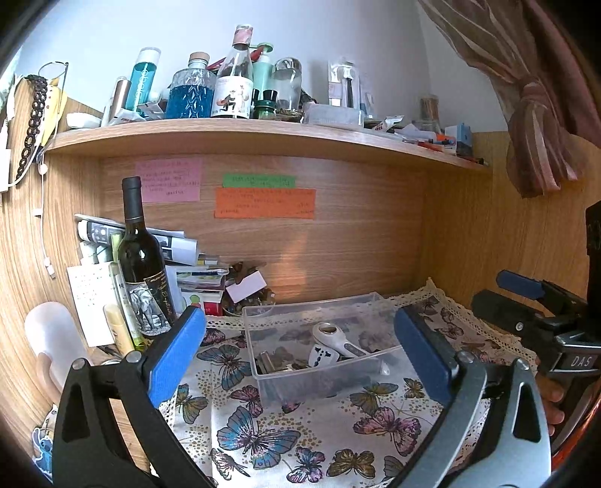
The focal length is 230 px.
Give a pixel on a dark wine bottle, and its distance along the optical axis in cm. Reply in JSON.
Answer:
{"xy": [144, 270], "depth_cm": 24.2}

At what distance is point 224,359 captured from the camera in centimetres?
31.0

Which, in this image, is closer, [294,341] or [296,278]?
[294,341]

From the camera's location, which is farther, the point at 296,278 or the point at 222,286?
the point at 296,278

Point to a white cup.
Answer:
(56, 342)

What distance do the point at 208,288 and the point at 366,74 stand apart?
53.3cm

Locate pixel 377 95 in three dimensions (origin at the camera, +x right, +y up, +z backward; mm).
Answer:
(188, 359, -460)

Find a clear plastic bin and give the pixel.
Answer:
(263, 390)

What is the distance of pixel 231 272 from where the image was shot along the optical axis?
0.43 meters

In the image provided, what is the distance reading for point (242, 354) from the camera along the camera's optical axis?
13.24 inches

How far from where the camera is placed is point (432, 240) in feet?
1.72

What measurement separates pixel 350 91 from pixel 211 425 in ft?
1.96

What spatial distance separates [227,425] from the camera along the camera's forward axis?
201 millimetres

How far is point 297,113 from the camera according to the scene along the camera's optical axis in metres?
0.25

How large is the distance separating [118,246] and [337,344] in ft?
1.21

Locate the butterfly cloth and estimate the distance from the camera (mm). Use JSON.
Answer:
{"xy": [263, 439], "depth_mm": 190}

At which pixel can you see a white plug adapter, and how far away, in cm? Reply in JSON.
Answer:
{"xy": [321, 356], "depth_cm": 30.0}

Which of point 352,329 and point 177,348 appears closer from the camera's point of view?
point 177,348

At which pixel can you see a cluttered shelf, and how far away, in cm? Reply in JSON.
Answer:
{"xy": [263, 130], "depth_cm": 21.8}

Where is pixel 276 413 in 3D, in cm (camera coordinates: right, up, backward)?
(-3.0, -21.3, -22.9)

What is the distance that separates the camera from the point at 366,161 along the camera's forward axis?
0.45 metres

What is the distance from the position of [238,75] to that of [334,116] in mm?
135

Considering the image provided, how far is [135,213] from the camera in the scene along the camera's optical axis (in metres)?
0.24
